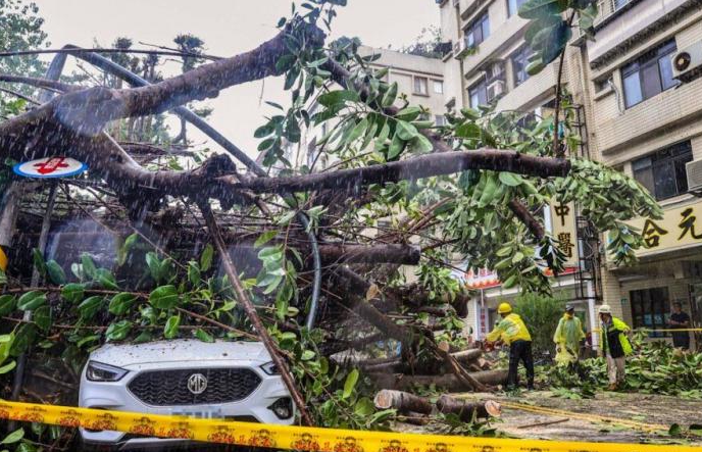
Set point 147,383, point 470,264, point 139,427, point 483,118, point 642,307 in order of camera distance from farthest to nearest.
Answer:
point 642,307
point 470,264
point 483,118
point 147,383
point 139,427

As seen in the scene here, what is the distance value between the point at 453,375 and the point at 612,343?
311 cm

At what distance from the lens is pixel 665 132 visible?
48.5ft

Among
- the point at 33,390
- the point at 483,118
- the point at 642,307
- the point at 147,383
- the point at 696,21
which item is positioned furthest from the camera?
the point at 642,307

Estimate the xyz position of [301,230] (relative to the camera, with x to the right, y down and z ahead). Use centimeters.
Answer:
(-56, 5, 589)

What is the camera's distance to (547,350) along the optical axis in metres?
15.8

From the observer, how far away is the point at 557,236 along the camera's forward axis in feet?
54.6

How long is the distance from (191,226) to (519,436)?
4056 mm

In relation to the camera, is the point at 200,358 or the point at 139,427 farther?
the point at 200,358

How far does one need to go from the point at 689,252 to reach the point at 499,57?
38.2ft

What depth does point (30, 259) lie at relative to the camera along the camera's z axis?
5736 millimetres

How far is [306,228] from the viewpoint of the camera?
4.95 meters

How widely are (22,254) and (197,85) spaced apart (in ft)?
9.44

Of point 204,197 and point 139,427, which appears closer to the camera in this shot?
point 139,427

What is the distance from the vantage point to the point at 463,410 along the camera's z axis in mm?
4860

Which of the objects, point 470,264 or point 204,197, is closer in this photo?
point 204,197

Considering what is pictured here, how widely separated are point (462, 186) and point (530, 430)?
3.48m

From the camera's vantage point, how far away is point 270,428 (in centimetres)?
273

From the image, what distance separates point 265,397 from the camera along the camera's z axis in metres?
3.86

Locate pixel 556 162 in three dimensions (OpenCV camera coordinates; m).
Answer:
(1.29, -0.40, 3.29)

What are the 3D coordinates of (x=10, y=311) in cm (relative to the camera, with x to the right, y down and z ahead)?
(-288, 73, 445)

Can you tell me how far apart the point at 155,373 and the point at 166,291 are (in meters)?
0.70

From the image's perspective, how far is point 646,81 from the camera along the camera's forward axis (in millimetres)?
15628
